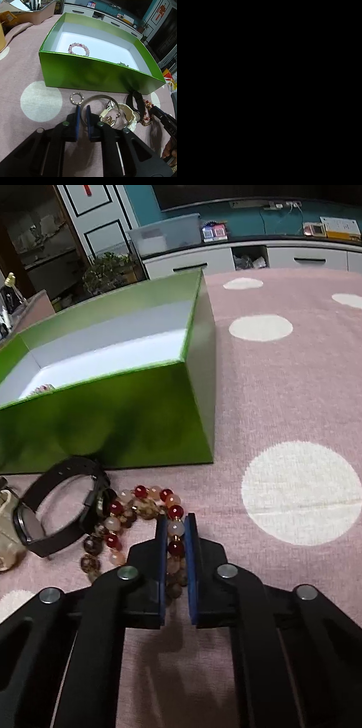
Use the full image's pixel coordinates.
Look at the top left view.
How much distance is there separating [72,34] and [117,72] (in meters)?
0.210

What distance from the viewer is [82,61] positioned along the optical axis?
0.278 feet

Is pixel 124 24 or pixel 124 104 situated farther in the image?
pixel 124 24

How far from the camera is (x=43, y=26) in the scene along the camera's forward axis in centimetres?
21.2

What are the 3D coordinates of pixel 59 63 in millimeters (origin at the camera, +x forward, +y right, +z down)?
(84, -31, -27)

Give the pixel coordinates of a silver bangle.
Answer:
(96, 99)

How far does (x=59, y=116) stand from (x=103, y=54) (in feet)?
0.628

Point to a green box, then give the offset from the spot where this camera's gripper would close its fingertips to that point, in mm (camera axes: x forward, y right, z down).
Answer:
(96, 76), offset (-20, 20, -47)

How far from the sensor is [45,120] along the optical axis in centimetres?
10.4

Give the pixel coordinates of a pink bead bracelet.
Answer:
(79, 49)

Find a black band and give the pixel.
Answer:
(137,103)

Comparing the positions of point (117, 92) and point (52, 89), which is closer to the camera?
point (52, 89)

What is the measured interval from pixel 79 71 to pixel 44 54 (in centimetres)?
4.6

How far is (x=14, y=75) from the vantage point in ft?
0.366

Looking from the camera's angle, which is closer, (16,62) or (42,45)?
(42,45)

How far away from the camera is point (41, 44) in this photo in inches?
6.58

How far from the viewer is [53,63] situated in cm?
8.4

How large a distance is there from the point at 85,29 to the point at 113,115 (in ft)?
0.832

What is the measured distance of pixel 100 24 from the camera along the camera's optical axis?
20.2 cm

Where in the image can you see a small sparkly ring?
(76, 98)

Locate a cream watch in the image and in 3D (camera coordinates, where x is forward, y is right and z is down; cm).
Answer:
(127, 114), at (13.5, 7.2, 4.7)

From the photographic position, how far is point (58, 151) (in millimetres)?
44

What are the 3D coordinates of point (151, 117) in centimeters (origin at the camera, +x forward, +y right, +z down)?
(17.3, 17.6, 8.1)
